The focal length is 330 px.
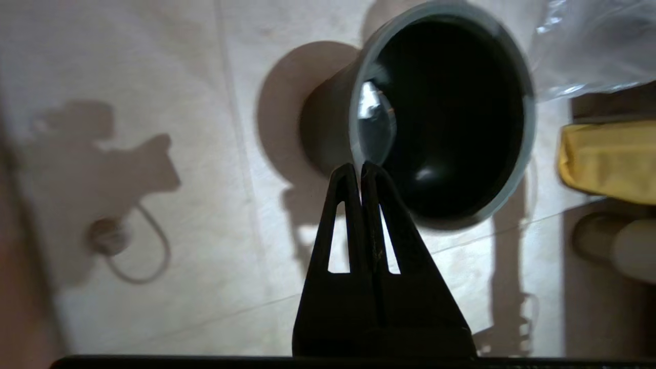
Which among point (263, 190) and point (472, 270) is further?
point (472, 270)

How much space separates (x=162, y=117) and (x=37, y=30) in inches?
6.99

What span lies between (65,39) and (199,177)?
25.3 centimetres

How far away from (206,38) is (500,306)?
34.32 inches

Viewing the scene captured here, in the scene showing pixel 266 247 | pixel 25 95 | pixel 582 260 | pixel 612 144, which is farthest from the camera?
pixel 582 260

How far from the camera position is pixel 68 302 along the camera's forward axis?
0.498m

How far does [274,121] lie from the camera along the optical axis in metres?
0.583

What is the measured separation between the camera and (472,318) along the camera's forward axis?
79.6 centimetres

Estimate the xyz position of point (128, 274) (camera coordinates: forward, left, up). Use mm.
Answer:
(526, 308, -131)

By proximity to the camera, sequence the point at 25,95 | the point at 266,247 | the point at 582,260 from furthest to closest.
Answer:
the point at 582,260 > the point at 266,247 > the point at 25,95

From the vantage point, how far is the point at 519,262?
2.736ft

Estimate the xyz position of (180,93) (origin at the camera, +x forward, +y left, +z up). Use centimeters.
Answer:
(52.2, 22.5, 15.4)

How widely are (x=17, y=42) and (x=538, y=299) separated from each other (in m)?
1.162

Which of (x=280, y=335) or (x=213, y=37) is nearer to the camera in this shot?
(x=213, y=37)

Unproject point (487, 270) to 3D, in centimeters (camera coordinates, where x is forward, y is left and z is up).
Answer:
(79.9, -39.0, -19.1)

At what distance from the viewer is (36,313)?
451mm

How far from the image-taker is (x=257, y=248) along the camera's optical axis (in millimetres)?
598

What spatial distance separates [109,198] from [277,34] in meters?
0.370

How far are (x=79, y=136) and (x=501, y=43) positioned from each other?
1.866 feet

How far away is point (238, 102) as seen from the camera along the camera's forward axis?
1.830 feet

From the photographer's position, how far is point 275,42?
561 millimetres

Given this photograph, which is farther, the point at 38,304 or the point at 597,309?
the point at 597,309

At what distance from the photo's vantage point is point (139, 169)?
1.692 feet
